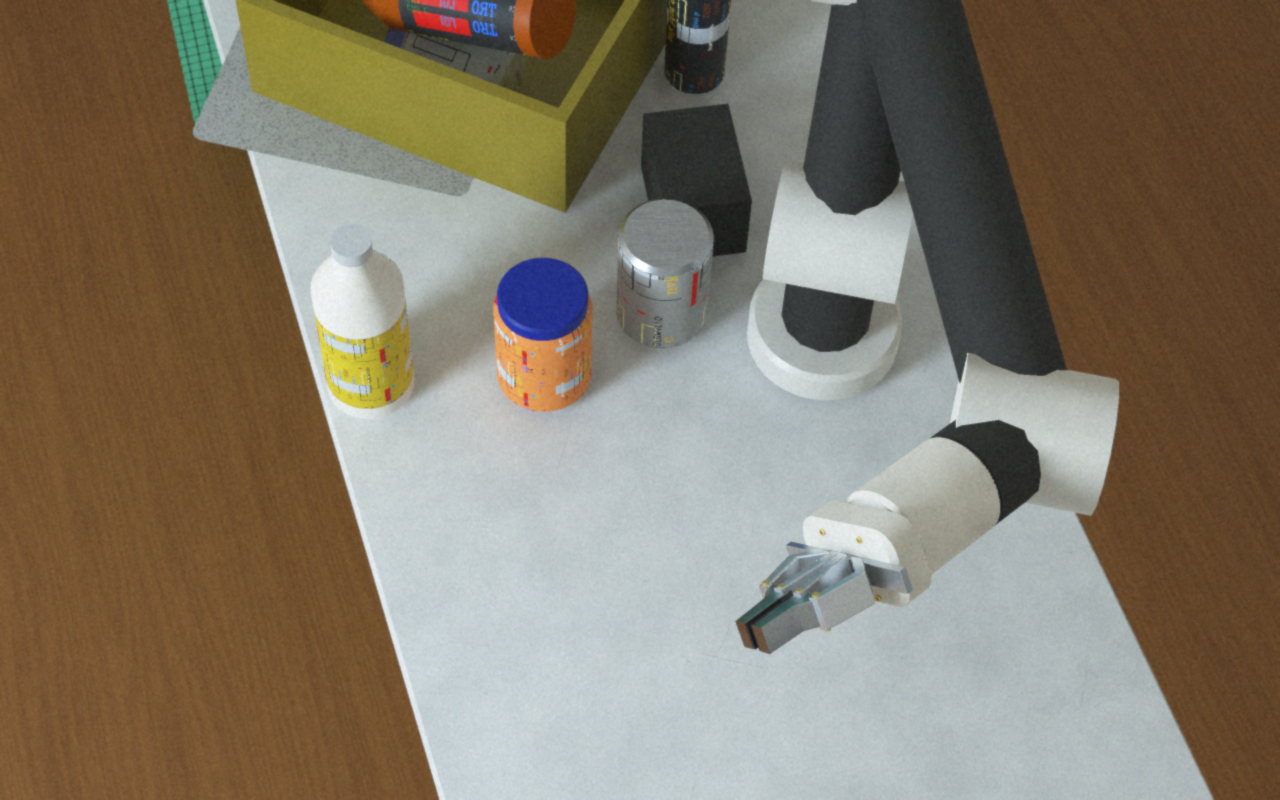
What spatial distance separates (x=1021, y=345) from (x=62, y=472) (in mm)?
1470

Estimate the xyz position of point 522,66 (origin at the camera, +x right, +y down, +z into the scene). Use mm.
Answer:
(-101, -285, 1958)

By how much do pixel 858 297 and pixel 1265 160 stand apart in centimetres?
136.6

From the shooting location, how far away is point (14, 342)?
2747mm

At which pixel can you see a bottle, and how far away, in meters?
[362,326], 1.697 meters

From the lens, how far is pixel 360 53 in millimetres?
1862

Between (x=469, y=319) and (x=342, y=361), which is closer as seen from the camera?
(x=342, y=361)

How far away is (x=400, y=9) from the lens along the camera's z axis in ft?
6.154

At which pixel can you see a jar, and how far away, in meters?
(543, 334), 1.720 meters

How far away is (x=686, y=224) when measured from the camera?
1.780 meters

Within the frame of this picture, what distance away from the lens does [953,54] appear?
1571 millimetres

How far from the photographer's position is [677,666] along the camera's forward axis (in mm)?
1702

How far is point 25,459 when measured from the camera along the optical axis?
8.735ft

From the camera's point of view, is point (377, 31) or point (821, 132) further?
point (377, 31)

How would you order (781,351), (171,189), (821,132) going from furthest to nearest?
(171,189)
(781,351)
(821,132)

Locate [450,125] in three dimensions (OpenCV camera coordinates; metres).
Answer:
(-0.156, -0.227, 1.889)

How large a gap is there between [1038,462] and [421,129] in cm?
66.4

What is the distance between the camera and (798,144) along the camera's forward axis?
6.444 feet

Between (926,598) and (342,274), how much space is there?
0.502 meters
